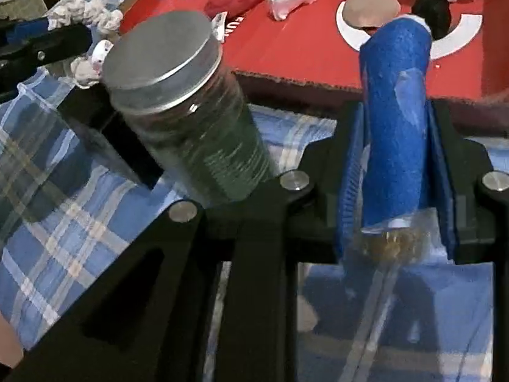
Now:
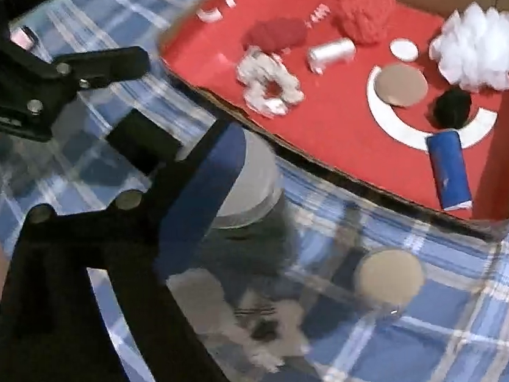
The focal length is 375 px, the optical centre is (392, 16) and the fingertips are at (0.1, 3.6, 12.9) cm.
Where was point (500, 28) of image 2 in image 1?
out of view
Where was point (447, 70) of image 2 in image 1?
out of view
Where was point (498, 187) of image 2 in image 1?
[502, 65]
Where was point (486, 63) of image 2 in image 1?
out of view
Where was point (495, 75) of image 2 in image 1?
out of view
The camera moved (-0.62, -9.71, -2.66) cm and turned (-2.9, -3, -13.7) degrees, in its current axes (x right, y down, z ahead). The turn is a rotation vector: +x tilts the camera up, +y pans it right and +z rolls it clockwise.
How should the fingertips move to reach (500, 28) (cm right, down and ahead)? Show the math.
In image 1: out of view, so can't triangulate
Depth by eye ≈ 37.4 cm
Right of the camera ≈ 11.0 cm
Down from the camera ≈ 1.3 cm
Offset = (right, down, depth) - fingertips = (11.0, 1.3, 37.4) - (0.1, 3.6, 12.9) = (10.9, -2.3, 24.5) cm
Between the fingers? no
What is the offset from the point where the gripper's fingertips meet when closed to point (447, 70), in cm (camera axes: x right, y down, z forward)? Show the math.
In image 1: out of view, so can't triangulate
Depth by eye ≈ 37.0 cm
Right of the camera = (x - centre x) · depth / focal length = (447 - 392) · 37.0 / 375 = 5.4 cm
Down from the camera = (y - centre y) · depth / focal length = (70 - 16) · 37.0 / 375 = 5.3 cm
Offset = (right, down, depth) - fingertips = (5.4, 5.3, 37.0) - (0.1, 3.6, 12.9) = (5.3, 1.7, 24.1) cm
Between the fingers? no
